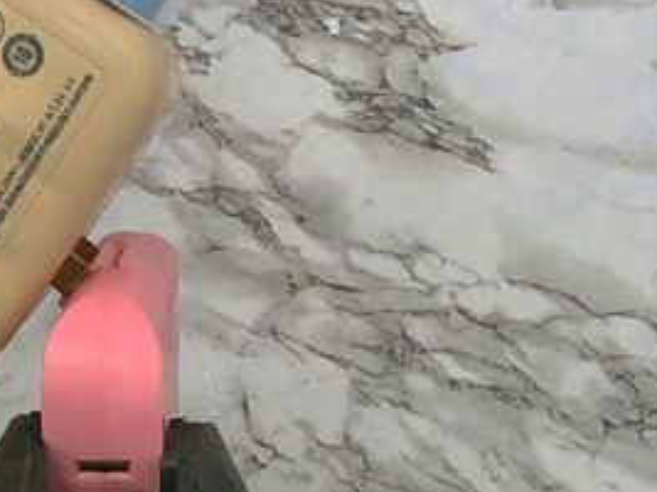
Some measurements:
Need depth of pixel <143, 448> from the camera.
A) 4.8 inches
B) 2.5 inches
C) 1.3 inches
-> A) 4.8 inches
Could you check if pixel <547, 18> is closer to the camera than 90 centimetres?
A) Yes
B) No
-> A) Yes
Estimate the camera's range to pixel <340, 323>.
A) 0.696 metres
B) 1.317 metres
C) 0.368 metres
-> C) 0.368 metres
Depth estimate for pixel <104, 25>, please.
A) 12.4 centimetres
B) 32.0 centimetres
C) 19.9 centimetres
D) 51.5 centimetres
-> A) 12.4 centimetres
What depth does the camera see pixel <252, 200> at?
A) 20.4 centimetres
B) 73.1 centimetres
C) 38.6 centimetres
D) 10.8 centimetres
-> C) 38.6 centimetres
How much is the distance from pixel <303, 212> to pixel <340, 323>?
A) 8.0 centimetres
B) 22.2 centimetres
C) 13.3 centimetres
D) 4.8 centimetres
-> D) 4.8 centimetres
